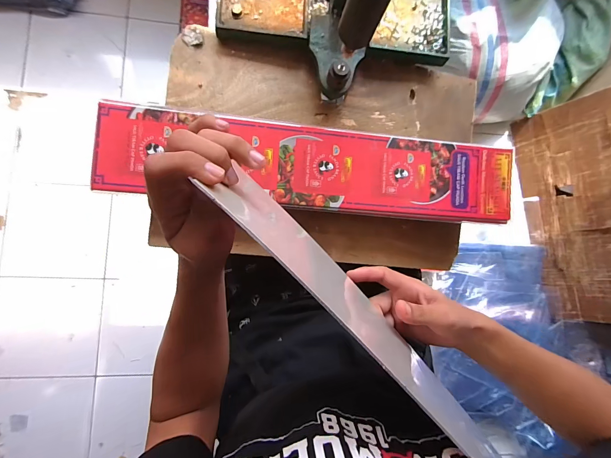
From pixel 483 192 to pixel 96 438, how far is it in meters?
1.449

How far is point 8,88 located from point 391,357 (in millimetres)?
1546

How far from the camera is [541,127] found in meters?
1.266

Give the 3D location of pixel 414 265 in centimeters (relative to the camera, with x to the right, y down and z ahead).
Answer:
(17.8, 5.9, 50.7)

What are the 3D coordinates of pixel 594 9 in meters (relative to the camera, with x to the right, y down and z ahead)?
(1.102, -0.836, 1.184)

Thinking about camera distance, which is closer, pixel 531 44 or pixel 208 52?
pixel 208 52

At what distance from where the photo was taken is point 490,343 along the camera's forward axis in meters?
0.364

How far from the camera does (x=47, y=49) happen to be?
1104 millimetres

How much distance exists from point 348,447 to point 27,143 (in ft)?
4.752

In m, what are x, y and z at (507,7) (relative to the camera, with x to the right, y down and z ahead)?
(0.666, -0.728, 1.022)

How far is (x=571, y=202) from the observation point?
1.204m

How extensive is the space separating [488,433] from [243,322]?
136.3 cm

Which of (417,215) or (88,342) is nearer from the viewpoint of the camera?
(417,215)

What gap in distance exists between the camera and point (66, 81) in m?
1.143

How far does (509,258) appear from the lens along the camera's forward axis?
4.122ft

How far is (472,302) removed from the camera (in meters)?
1.229

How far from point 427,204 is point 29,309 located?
1355 mm

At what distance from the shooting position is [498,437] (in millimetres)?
1295

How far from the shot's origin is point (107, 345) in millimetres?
1103

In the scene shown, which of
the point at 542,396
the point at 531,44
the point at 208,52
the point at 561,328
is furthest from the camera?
the point at 561,328

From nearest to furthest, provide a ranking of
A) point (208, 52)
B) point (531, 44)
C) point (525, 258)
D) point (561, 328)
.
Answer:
point (208, 52), point (531, 44), point (561, 328), point (525, 258)

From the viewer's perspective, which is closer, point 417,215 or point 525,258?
point 417,215

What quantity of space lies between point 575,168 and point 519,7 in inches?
24.35
